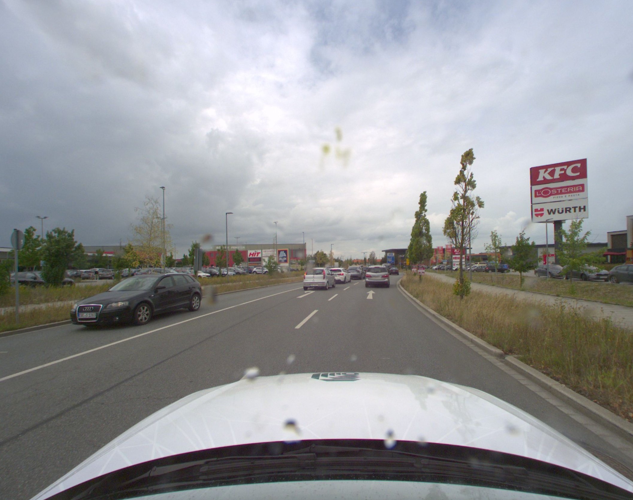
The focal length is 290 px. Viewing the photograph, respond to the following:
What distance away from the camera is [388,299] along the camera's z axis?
13.3 metres

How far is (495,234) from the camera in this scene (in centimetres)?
3094

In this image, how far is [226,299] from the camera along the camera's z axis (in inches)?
585

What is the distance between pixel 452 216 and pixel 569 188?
5778 cm

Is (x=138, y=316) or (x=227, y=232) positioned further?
(x=227, y=232)

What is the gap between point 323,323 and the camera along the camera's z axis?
25.3ft

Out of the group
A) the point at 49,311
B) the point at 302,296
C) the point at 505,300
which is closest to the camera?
the point at 505,300

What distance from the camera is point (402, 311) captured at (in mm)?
9454

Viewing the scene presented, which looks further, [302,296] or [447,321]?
[302,296]

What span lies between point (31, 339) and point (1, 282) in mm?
9478

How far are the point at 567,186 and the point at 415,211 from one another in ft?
155

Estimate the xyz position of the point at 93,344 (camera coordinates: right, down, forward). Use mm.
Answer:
(-4621, 1955, 6207)

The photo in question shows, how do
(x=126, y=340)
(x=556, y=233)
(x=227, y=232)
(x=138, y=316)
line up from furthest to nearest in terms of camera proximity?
1. (x=227, y=232)
2. (x=556, y=233)
3. (x=138, y=316)
4. (x=126, y=340)

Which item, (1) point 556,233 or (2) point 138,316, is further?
(1) point 556,233

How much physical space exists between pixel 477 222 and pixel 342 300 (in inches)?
248

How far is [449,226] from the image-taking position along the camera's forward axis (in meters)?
10.6

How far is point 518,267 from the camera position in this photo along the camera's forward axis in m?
23.5

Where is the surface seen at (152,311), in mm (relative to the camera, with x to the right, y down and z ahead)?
(-4782, 1807, 8695)

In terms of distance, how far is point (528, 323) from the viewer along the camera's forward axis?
21.2 feet

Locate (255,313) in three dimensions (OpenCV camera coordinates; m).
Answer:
(-1.95, 2.05, 9.39)

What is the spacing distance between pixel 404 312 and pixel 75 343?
853cm

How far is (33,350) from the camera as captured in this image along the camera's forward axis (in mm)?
5900

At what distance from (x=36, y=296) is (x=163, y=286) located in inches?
311
